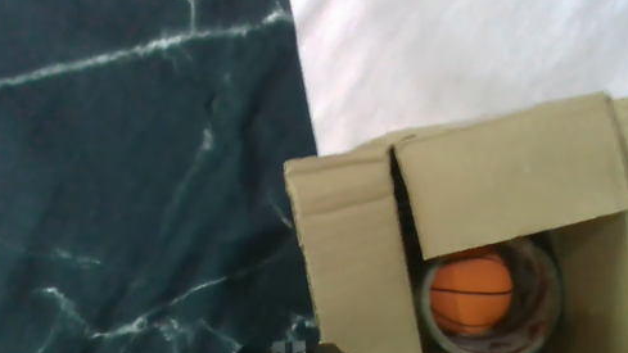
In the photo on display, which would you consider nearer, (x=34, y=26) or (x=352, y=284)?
(x=352, y=284)

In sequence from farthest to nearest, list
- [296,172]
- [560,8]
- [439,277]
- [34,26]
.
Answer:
[560,8] → [34,26] → [439,277] → [296,172]

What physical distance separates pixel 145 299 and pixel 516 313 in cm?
25.3

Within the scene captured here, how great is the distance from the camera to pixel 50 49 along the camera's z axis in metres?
0.40

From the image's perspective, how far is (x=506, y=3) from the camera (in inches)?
16.70

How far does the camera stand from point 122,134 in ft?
1.32

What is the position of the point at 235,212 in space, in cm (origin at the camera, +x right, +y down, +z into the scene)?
(-5.6, 2.6, 41.0)

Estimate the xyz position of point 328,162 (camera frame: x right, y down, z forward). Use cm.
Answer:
(0.6, -0.6, 26.0)

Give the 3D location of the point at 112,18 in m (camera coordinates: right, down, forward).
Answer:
(-0.140, -0.109, 0.403)

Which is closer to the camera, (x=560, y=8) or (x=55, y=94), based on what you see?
(x=55, y=94)

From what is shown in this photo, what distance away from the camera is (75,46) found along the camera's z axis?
1.317ft

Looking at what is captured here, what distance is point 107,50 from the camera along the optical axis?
0.40m

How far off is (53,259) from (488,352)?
11.75 inches

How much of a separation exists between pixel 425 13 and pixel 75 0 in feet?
0.80

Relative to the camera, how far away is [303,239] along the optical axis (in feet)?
0.81

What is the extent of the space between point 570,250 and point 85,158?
12.63 inches

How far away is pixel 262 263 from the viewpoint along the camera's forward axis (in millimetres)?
412

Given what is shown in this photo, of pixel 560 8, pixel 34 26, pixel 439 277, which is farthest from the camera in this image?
pixel 560 8

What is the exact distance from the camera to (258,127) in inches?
16.18

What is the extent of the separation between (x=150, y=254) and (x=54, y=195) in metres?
0.08

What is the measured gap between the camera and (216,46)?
0.41 m

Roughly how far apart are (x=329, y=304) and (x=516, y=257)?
0.576ft
